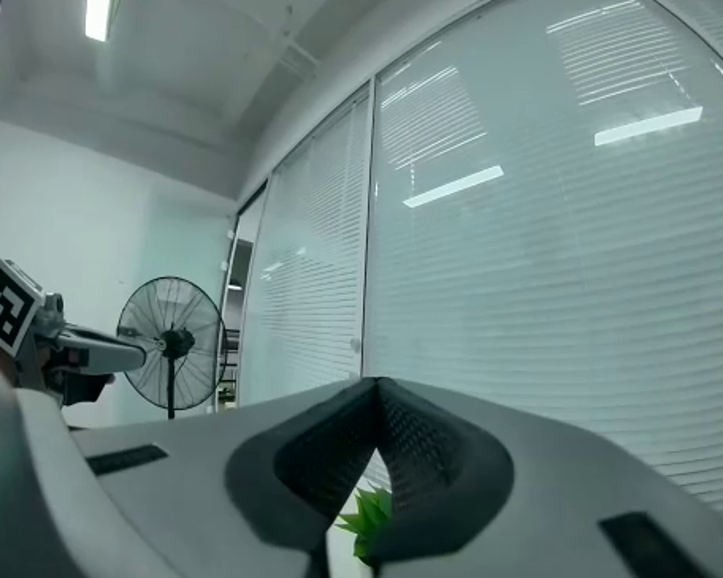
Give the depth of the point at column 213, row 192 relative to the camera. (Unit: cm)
Around 213.1 centimeters.

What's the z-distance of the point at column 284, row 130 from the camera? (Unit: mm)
Around 1618 millimeters.

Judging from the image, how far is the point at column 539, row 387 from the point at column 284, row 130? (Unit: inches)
Around 83.6 inches.

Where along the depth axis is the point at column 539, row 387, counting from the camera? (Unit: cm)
Around 35.8 centimeters.

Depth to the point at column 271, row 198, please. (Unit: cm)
Around 153.0 centimeters.

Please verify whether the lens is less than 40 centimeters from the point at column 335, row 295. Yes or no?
No.

